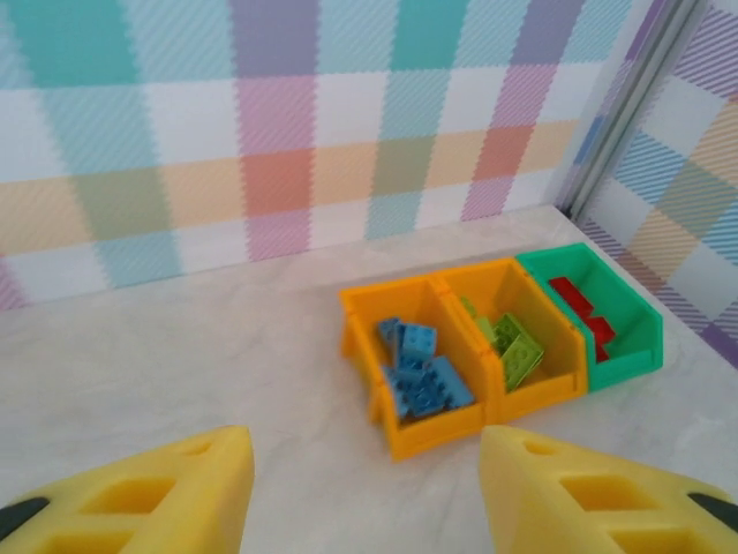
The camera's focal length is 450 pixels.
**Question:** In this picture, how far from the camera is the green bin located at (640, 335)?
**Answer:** 21.9 inches

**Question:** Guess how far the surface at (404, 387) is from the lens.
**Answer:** 19.1 inches

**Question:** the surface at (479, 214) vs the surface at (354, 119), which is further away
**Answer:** The surface at (479, 214)

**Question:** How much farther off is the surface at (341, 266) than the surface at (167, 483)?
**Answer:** 22.8 inches

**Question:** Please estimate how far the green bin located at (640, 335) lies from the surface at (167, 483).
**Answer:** 24.2 inches

